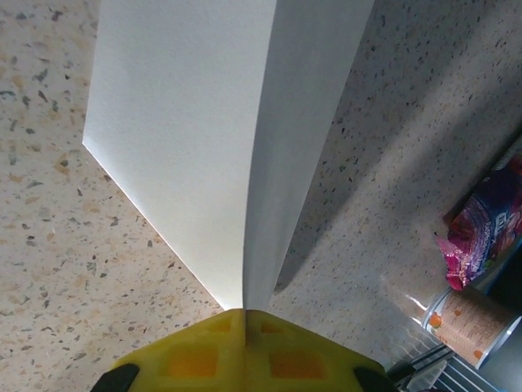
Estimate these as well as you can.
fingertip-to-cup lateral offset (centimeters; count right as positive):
24
